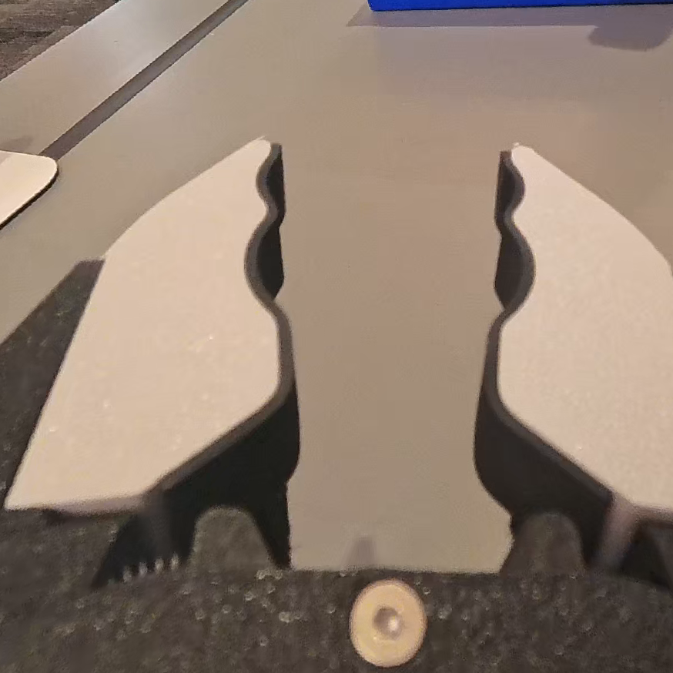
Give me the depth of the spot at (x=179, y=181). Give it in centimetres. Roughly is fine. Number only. 38
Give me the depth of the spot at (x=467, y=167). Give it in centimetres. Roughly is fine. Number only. 32
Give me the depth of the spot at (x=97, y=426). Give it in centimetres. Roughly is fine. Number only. 7
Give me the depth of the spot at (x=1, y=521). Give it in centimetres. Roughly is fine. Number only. 7
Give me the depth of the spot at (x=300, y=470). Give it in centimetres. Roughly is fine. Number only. 24
